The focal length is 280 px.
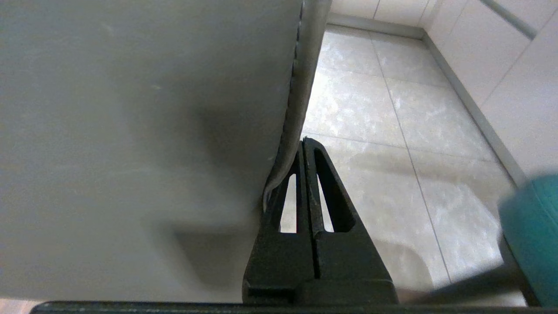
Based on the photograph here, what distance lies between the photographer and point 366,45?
1939 millimetres

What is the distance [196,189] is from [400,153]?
1.237 metres

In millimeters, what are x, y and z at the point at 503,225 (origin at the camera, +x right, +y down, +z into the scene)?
(231, 70, 289)

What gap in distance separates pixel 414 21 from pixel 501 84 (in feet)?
3.314

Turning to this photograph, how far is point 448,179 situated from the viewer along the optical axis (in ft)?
3.776

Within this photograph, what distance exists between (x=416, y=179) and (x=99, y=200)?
3.893 feet

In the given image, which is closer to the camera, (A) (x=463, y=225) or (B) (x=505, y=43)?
(A) (x=463, y=225)

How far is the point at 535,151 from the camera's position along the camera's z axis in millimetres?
1025

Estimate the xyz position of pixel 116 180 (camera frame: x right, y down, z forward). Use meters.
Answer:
(-0.070, 0.010, 0.119)

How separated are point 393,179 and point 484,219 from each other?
0.348 m

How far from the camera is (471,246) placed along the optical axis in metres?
0.945

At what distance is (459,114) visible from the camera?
1501mm

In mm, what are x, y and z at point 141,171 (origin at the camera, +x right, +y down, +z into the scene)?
(-57, 6, 114)

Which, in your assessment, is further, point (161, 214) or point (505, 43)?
point (505, 43)

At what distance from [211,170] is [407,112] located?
4.996 feet

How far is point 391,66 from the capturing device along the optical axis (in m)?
1.785

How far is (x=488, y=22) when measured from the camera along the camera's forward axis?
54.69 inches

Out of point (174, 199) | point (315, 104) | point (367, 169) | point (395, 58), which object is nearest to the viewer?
point (174, 199)

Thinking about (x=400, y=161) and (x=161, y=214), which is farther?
(x=400, y=161)

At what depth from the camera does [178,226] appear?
0.441 feet

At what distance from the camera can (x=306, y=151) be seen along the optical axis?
0.393ft

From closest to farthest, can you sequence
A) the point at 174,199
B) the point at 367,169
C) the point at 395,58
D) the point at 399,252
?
1. the point at 174,199
2. the point at 399,252
3. the point at 367,169
4. the point at 395,58

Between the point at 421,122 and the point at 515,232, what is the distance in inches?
49.43
